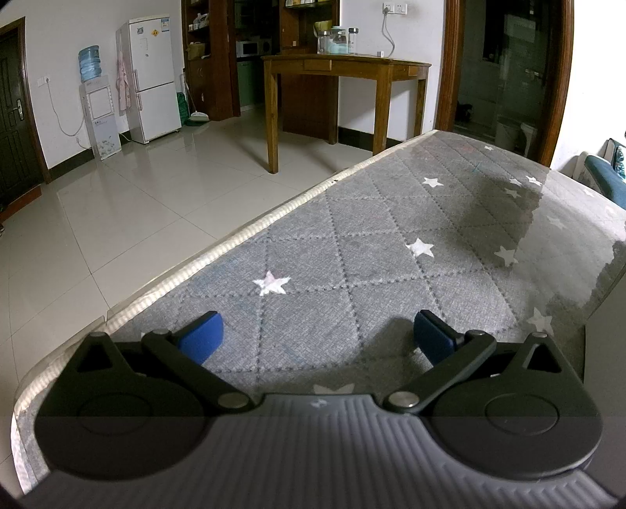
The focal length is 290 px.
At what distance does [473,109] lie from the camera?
3137mm

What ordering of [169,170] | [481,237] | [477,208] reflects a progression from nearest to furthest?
1. [481,237]
2. [477,208]
3. [169,170]

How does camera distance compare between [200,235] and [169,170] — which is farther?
[169,170]

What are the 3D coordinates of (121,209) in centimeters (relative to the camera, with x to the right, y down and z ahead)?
(-125.8, -22.9, 153.7)

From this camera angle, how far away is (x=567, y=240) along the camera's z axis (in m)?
0.219

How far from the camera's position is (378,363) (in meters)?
0.136

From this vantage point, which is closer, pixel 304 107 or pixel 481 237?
pixel 481 237

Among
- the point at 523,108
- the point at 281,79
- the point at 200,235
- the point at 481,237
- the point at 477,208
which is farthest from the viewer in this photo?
the point at 523,108

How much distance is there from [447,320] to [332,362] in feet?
0.235

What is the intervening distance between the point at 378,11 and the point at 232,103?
2.129 m

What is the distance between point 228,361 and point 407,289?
11.4 cm

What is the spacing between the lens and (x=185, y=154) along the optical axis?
222.0 centimetres

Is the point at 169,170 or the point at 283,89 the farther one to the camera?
the point at 283,89

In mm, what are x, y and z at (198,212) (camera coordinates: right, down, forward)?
(-655, -181, 1487)

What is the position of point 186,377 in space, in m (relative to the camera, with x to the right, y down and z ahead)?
(-0.035, 0.035, 0.066)

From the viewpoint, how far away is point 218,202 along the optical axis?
156.8 cm

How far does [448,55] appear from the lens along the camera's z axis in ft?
4.794

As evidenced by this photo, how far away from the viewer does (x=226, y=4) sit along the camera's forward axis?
2296 millimetres

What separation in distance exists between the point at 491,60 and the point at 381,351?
4305 millimetres

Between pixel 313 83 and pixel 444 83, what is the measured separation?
109.1cm

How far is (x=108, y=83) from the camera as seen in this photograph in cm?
212.6

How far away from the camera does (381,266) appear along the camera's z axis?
0.194 meters

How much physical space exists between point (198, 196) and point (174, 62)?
2409mm
